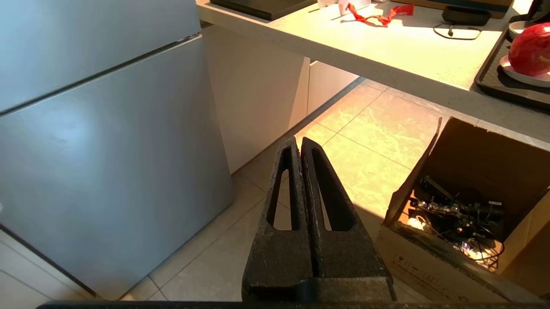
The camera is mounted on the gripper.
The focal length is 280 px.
How far does the spot at (146, 15) lie from the point of view of this shot? A rough figure will do.
62 cm
The spot at (250, 225) farther than the spot at (476, 46) by? A rough figure will do.
64 cm
Please give distance of the spot at (476, 46) from the spot at (442, 25). A rough figure will do.
11 cm
Depth estimate for the spot at (403, 75), please. A rough figure will do.
50 cm
i need the depth for the spot at (442, 25)
A rough figure will do.
62 cm
